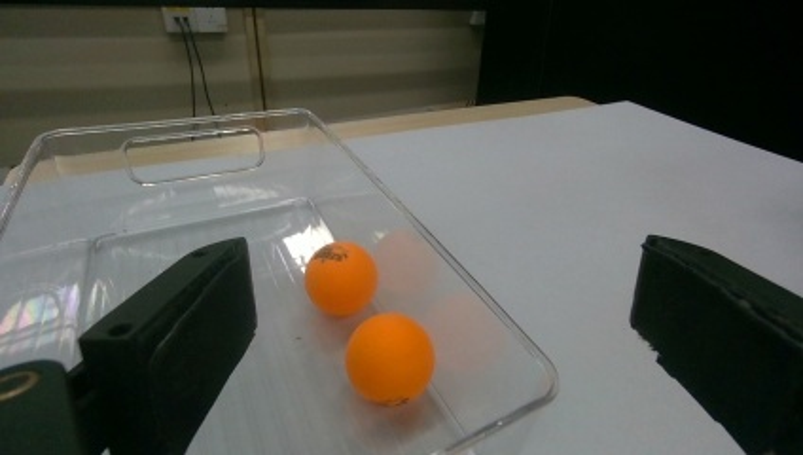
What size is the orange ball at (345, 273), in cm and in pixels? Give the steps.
Real size ≈ 3.7 cm
Edges: (315, 304), (366, 253)
Size in pixels = √((366 − 315)² + (304 − 253)²) = 72 px
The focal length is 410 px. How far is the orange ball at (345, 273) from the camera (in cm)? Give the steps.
Distance = focal length × real size ÷ size in pixels = 410 × 3.7 ÷ 72 = 21.1 cm
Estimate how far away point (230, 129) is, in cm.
27.9
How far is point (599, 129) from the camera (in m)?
0.533
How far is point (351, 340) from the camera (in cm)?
18.1
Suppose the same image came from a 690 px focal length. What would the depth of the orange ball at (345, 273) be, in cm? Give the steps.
Distance = focal length × real size ÷ size in pixels = 690 × 3.7 ÷ 72 = 35.5 cm
